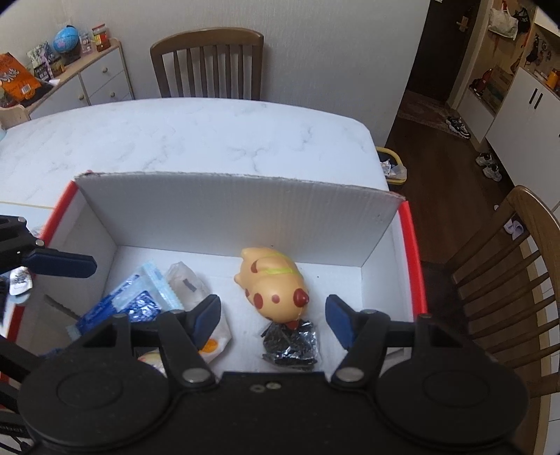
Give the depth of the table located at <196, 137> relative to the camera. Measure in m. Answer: 0.369m.
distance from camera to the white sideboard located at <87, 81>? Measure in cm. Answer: 69.3cm.
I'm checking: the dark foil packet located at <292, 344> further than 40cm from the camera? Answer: No.
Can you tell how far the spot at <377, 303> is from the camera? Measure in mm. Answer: 198mm.
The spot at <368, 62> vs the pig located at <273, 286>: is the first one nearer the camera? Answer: No.
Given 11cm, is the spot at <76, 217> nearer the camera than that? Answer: No.
